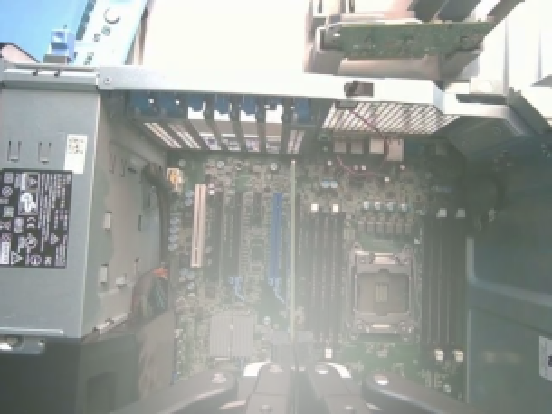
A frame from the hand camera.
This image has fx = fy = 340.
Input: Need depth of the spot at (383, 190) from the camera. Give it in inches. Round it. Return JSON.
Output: {"answer_in": 15}
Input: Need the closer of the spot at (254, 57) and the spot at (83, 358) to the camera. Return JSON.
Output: {"answer": "spot at (83, 358)"}
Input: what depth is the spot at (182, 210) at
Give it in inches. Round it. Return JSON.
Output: {"answer_in": 15}
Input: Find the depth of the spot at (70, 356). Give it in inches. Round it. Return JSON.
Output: {"answer_in": 8}
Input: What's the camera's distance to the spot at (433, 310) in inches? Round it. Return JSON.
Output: {"answer_in": 14}
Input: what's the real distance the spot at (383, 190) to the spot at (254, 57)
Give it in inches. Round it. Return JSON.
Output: {"answer_in": 8}
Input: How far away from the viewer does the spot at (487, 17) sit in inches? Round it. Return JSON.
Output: {"answer_in": 13}
